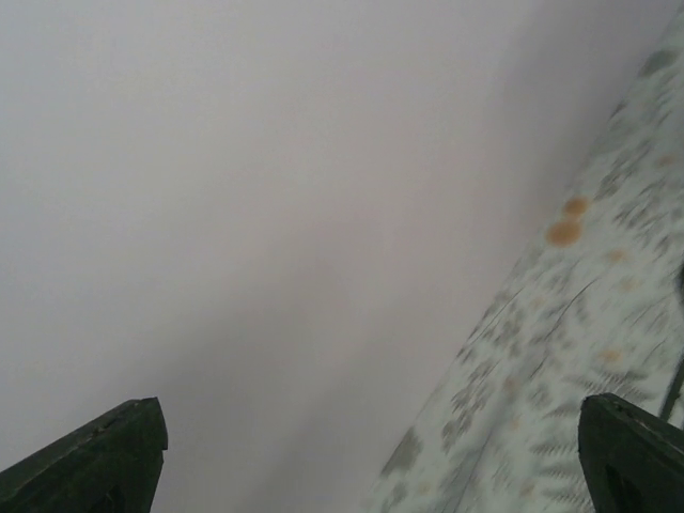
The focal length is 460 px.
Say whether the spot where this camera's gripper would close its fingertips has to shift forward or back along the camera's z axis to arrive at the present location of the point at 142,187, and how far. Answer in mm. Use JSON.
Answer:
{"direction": "forward", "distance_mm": 198}

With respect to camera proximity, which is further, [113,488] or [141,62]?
[141,62]

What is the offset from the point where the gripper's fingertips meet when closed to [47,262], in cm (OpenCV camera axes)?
(-17.7, -3.1, 17.9)

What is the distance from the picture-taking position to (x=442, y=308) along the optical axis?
1.592 ft

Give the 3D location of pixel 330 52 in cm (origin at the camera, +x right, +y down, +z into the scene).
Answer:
(-0.8, -15.2, 34.6)

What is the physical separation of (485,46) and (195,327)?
1.200 ft

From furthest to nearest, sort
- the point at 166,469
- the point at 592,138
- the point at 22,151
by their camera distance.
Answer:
the point at 592,138 > the point at 166,469 > the point at 22,151

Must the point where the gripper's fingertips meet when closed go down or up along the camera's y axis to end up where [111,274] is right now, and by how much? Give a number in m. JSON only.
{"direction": "up", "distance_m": 0.023}

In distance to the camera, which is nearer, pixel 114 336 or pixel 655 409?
pixel 114 336

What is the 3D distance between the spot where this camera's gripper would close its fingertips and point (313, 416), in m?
0.339

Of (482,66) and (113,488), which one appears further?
(482,66)

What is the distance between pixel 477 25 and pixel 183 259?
33.6cm

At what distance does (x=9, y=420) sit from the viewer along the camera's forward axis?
27.9cm

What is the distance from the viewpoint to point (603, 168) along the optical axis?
551 millimetres

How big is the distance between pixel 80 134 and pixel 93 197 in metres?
0.037

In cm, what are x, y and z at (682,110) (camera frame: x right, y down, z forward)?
(40.9, -17.5, 53.4)

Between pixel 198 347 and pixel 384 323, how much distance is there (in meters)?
0.177

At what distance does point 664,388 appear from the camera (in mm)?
373

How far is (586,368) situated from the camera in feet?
1.382

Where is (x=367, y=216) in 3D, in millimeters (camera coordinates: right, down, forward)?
(22, -35, 400)

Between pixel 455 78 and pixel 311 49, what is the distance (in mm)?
155

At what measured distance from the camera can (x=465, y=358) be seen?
0.504 meters

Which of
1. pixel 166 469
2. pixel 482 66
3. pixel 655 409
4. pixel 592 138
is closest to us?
pixel 166 469

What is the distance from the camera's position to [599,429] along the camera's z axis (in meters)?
0.084

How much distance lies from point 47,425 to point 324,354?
0.204 m

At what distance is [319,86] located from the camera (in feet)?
1.133

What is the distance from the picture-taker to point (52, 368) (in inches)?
11.26
